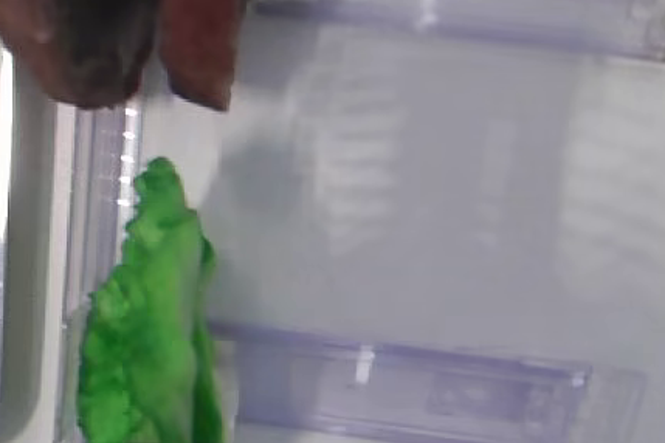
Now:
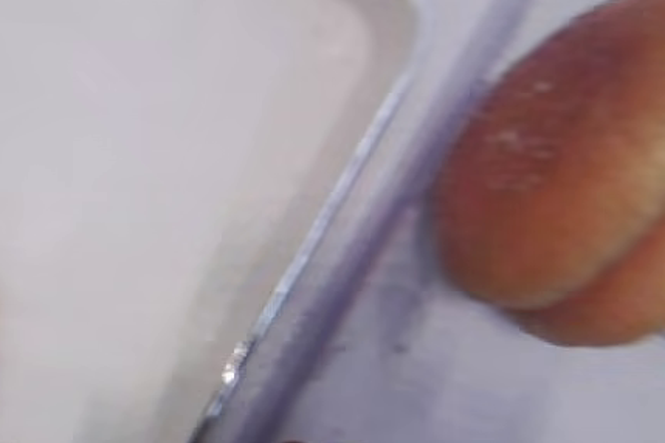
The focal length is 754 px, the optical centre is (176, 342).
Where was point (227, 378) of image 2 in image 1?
out of view
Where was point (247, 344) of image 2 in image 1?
out of view
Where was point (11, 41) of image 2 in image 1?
out of view
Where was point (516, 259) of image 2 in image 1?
out of view
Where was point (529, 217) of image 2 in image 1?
out of view
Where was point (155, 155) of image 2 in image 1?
out of view
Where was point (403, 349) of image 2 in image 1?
out of view
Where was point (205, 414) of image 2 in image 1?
out of view
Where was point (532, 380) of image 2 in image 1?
out of view
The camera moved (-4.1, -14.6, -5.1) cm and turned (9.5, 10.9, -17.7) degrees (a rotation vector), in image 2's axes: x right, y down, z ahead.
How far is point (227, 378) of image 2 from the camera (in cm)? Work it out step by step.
Same point in image 1: out of view, so can't triangulate
Depth ≈ 27.4 cm
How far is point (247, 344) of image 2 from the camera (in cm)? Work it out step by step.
Same point in image 1: out of view, so can't triangulate
Depth ≈ 27.3 cm
